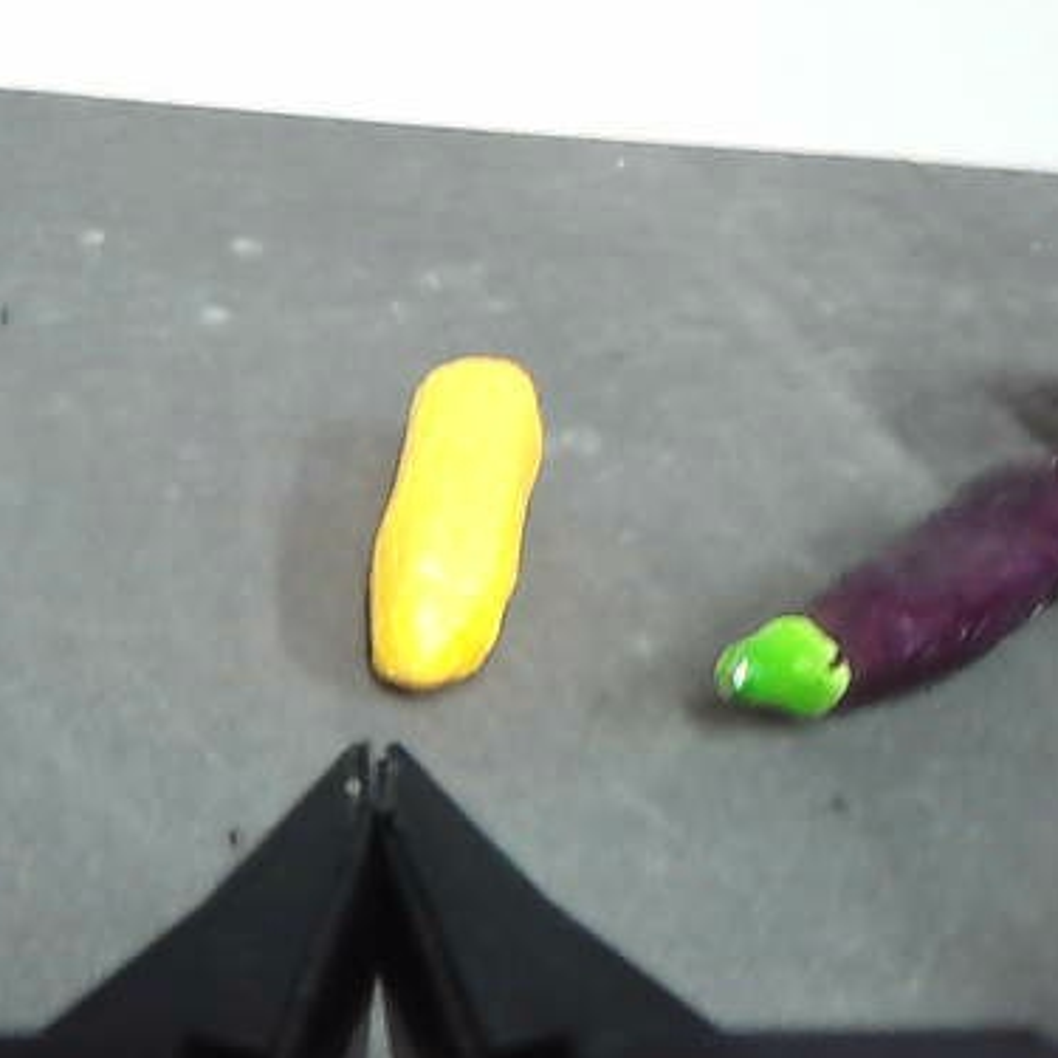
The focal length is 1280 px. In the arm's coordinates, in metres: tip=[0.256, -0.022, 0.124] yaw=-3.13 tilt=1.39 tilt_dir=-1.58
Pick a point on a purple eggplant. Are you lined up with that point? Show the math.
Purple eggplant: at (929, 591)
Spot straight below the gripper: below the picture
Error right in the picture ≈ 0.157 m
Error up in the picture ≈ 0.181 m
Picture right, in the arm's axes = (cos(yaw), sin(yaw)) = (cos(-3.13), sin(-3.13)) = (-1.000, -0.012)
Picture up, in the arm's axes = (-sin(yaw), cos(yaw)) = (0.012, -1.000)
Move = error right × picture right + error up × picture up = 0.157 × (-1.000, -0.012) + 0.181 × (0.012, -1.000) = (-0.155, -0.183) m
Goal = tip + move = (0.256, -0.022) + (-0.155, -0.183) = (0.101, -0.205) m
Distance to move = √((-0.155)² + (-0.183)²) = 0.240 m
Lined up (within 0.02 m)? 0.240 ≥ 0.02, so no
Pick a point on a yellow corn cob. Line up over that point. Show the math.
Yellow corn cob: at (455, 520)
Spot straight below the gripper: below the picture
Error right in the picture ≈ 0.031 m
Error up in the picture ≈ 0.184 m
Picture right, in the arm's axes = (cos(yaw), sin(yaw)) = (cos(-3.13), sin(-3.13)) = (-1.000, -0.012)
Picture up, in the arm's axes = (-sin(yaw), cos(yaw)) = (0.012, -1.000)
Move = error right × picture right + error up × picture up = 0.031 × (-1.000, -0.012) + 0.184 × (0.012, -1.000) = (-0.029, -0.184) m
Goal = tip + move = (0.256, -0.022) + (-0.029, -0.184) = (0.227, -0.206) m
Distance to move = √((-0.029)² + (-0.184)²) = 0.186 m
Lined up before the move (within 0.02 m)? 0.186 ≥ 0.02, so no
